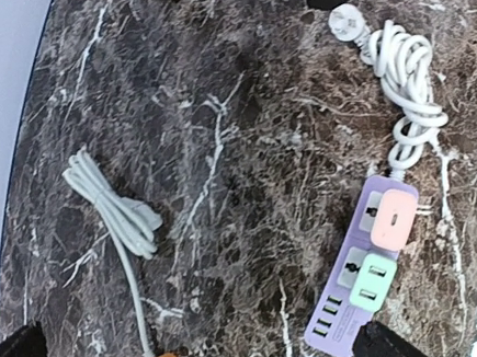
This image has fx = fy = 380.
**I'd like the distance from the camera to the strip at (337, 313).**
281 mm

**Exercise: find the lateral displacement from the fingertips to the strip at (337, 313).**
right 115 mm

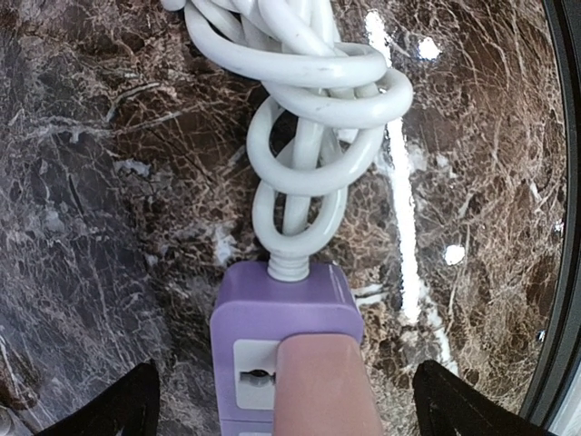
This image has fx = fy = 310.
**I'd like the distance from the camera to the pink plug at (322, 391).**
67 mm

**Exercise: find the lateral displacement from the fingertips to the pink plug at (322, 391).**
right 7 mm

